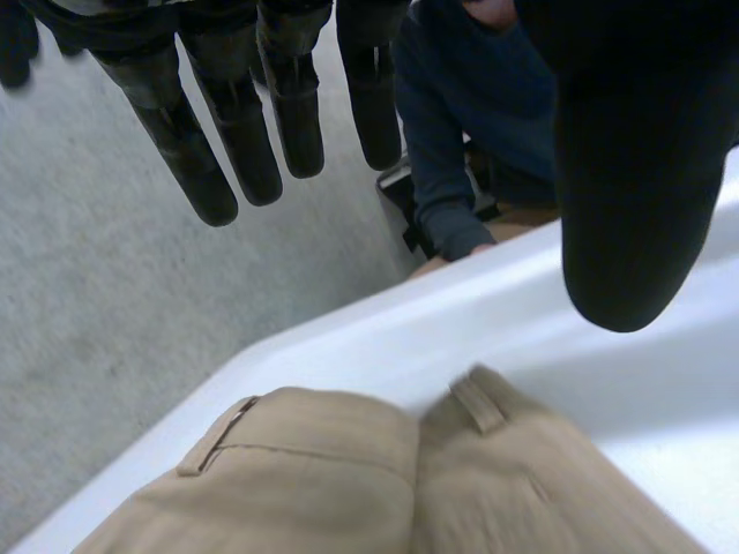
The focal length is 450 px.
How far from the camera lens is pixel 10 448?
55.0 centimetres

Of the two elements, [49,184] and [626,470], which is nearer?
[626,470]

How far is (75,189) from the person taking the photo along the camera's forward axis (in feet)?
2.400

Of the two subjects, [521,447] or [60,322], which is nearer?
[521,447]

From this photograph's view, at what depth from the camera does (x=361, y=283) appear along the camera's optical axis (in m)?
1.383

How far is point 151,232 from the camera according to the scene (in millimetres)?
827

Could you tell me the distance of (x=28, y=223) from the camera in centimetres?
65.4

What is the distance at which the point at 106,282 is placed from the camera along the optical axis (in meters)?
0.721

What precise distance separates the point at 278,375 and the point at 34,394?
32.4 cm

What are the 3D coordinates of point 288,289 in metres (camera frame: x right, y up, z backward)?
(-0.198, -0.020, -1.090)

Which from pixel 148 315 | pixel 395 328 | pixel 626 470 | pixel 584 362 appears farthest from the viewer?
pixel 148 315

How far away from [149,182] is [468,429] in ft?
2.664

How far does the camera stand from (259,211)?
1101 millimetres

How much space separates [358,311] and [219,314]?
1.147 feet

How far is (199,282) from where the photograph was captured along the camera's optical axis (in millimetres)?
876

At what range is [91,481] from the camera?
60.1 centimetres

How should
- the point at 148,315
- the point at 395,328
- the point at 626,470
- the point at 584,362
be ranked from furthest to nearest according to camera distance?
the point at 148,315, the point at 395,328, the point at 584,362, the point at 626,470

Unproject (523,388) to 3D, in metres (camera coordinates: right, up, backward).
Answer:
(0.097, -0.068, -0.287)

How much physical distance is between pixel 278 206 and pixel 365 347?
76.1 cm

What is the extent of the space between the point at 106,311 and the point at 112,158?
0.964 feet

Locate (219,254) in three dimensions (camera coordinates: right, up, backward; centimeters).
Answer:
(-31.4, 5.5, -94.5)

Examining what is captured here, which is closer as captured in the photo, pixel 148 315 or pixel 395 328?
pixel 395 328

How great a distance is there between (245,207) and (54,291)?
1.580ft
